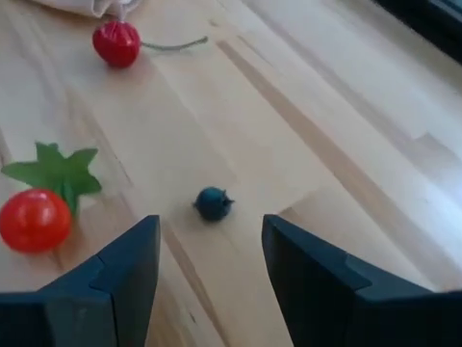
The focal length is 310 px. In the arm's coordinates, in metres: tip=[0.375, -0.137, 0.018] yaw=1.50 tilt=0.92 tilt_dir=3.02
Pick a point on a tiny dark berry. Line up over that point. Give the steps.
Tiny dark berry: at (213, 203)
Going straight down, the gripper lands at: (208, 252)
Error right in the image ≈ 0.002 m
Error up in the image ≈ 0.020 m
Image right, in the arm's axes = (cos(yaw), sin(yaw)) = (cos(1.50), sin(1.50)) = (0.071, 0.997)
Image up, in the arm's axes = (-sin(yaw), cos(yaw)) = (-0.997, 0.071)
Move = error right × image right + error up × image up = 0.002 × (0.071, 0.997) + 0.020 × (-0.997, 0.071) = (-0.020, 0.003) m
New position = tip + move = (0.375, -0.137) + (-0.020, 0.003) = (0.355, -0.134) m
Distance to move = √((-0.020)² + 0.003²) = 0.02022 m
Lined up to begin with (within 0.02 m)? 0.02022 ≥ 0.02, so no
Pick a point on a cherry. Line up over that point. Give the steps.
Cherry: at (116, 43)
Going straight down, the gripper lands at: (208, 252)
Error right in the image ≈ -0.049 m
Error up in the image ≈ 0.108 m
Image right, in the arm's axes = (cos(yaw), sin(yaw)) = (cos(1.50), sin(1.50)) = (0.071, 0.997)
Image up, in the arm's axes = (-sin(yaw), cos(yaw)) = (-0.997, 0.071)
Move = error right × image right + error up × image up = -0.049 × (0.071, 0.997) + 0.108 × (-0.997, 0.071) = (-0.111, -0.041) m
New position = tip + move = (0.375, -0.137) + (-0.111, -0.041) = (0.264, -0.178) m
Distance to move = √((-0.111)² + (-0.041)²) = 0.118 m
Lined up to begin with (within 0.02 m)? 0.118 ≥ 0.02, so no
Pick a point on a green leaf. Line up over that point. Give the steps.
Green leaf: at (55, 172)
Going straight down, the gripper lands at: (208, 252)
Error right in the image ≈ -0.068 m
Error up in the image ≈ 0.032 m
Image right, in the arm's axes = (cos(yaw), sin(yaw)) = (cos(1.50), sin(1.50)) = (0.071, 0.997)
Image up, in the arm's axes = (-sin(yaw), cos(yaw)) = (-0.997, 0.071)
Move = error right × image right + error up × image up = -0.068 × (0.071, 0.997) + 0.032 × (-0.997, 0.071) = (-0.037, -0.066) m
New position = tip + move = (0.375, -0.137) + (-0.037, -0.066) = (0.338, -0.203) m
Distance to move = √((-0.037)² + (-0.066)²) = 0.076 m
Lined up to begin with (within 0.02 m)? 0.076 ≥ 0.02, so no
